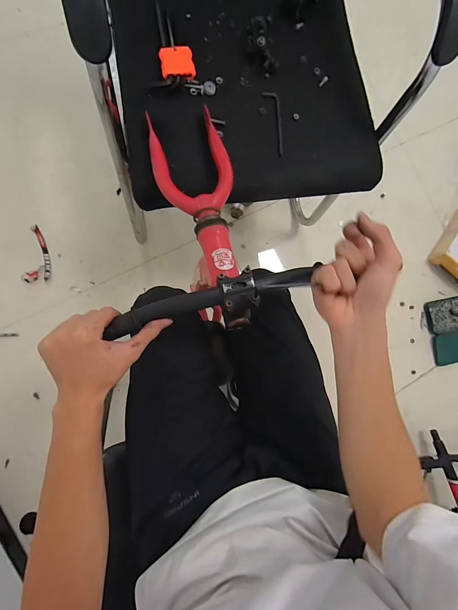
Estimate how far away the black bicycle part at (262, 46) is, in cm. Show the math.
Edge pixels: (254, 16), (266, 77)
Physical size ≈ 11.2 cm
Size in the image = √((266 - 254)² + (77 - 16)²) = 62 px
Focal length ≈ 290 px
Distance = focal length × physical size / size in the image = 290 × 11.2 / 62 = 52.4 cm
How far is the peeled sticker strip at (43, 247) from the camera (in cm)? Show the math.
Edge pixels: (37, 225), (26, 283)
Physical size ≈ 17.4 cm
Size in the image = √((37 - 26)² + (283 - 225)²) = 59 px
Distance = focal length × physical size / size in the image = 290 × 17.4 / 59 = 85.5 cm
